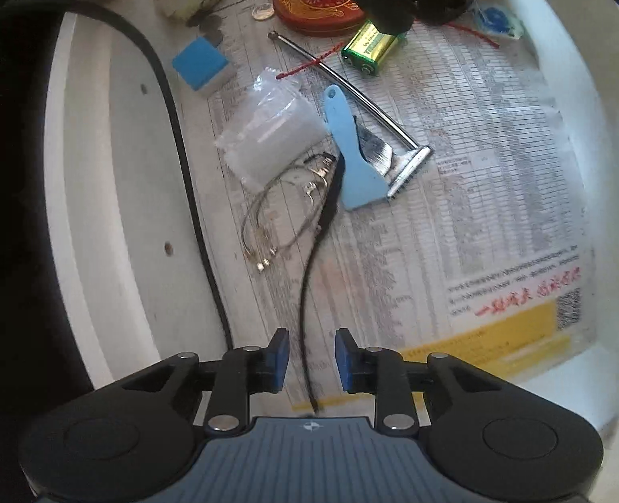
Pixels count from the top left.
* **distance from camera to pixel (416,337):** 7 inches
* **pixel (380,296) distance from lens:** 7 inches
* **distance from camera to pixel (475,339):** 7 inches
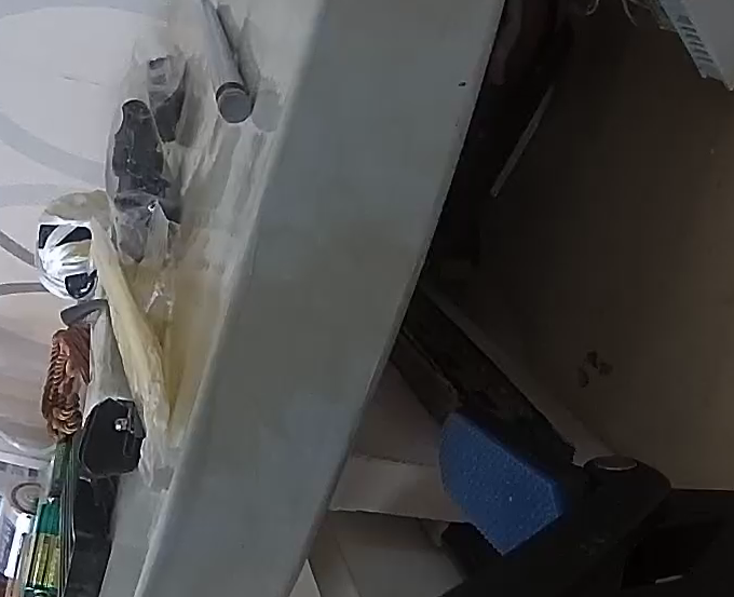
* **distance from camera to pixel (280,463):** 6 inches
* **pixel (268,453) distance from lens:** 6 inches
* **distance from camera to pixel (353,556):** 8 inches
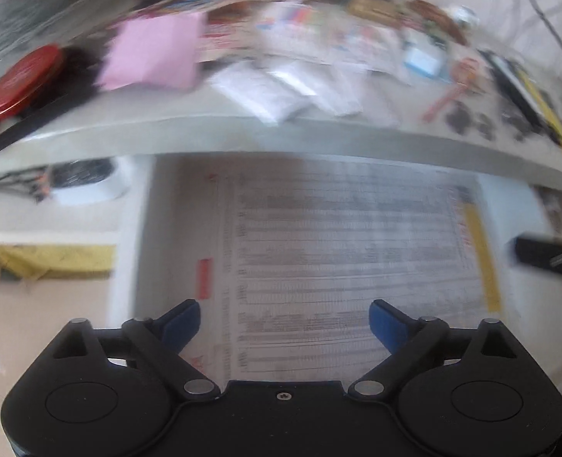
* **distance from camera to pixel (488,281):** 11 inches
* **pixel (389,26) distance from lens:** 10 inches
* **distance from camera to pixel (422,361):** 3 inches
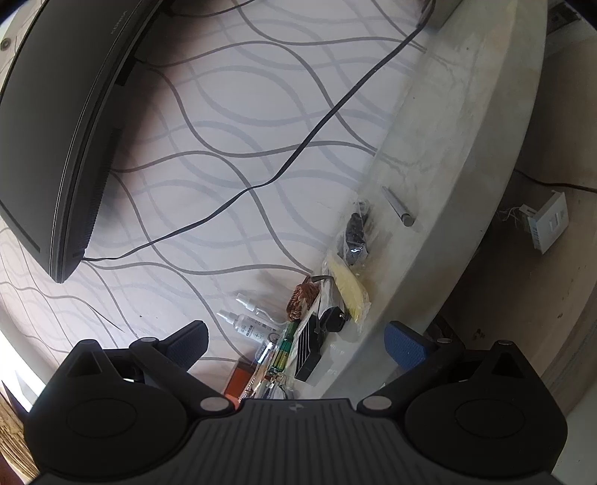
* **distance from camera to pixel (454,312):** 11 inches
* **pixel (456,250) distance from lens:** 5 inches
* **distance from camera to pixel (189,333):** 4 inches
